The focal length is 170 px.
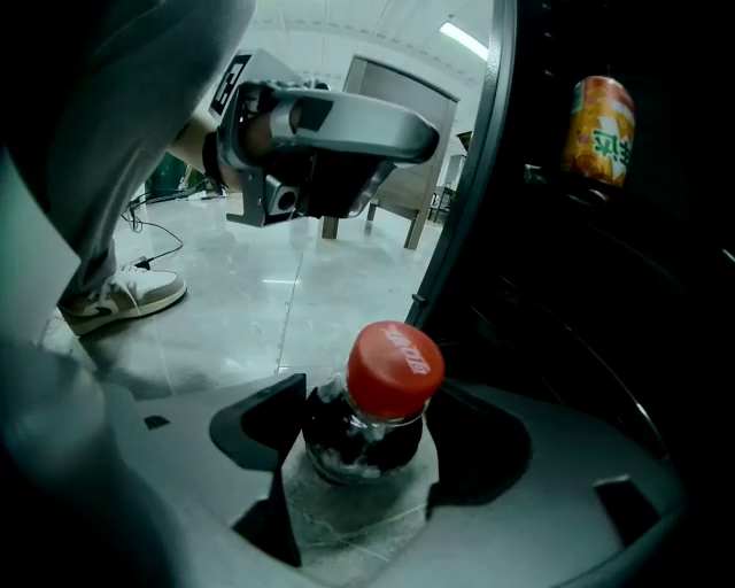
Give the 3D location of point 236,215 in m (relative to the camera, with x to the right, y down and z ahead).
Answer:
(-0.134, -0.075, 0.144)

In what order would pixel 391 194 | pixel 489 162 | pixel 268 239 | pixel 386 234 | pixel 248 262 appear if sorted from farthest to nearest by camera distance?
1. pixel 386 234
2. pixel 391 194
3. pixel 268 239
4. pixel 248 262
5. pixel 489 162

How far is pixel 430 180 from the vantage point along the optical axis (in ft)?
2.336

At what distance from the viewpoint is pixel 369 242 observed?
824 millimetres

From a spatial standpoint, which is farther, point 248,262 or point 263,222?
point 248,262

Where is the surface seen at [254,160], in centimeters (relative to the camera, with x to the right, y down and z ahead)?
(-8.6, -9.8, 9.9)

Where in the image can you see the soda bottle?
(388,391)

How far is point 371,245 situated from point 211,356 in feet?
2.347

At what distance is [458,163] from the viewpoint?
3598 millimetres

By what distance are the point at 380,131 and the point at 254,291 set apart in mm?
359

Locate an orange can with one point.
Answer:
(601,129)

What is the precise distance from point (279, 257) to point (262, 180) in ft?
1.299

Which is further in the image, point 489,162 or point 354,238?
point 354,238

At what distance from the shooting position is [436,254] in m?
0.173

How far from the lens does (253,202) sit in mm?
130

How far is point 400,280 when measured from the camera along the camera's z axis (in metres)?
0.521

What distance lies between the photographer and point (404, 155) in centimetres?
8.7

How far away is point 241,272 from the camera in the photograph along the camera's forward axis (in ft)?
1.211

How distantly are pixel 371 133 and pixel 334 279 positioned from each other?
1.220ft
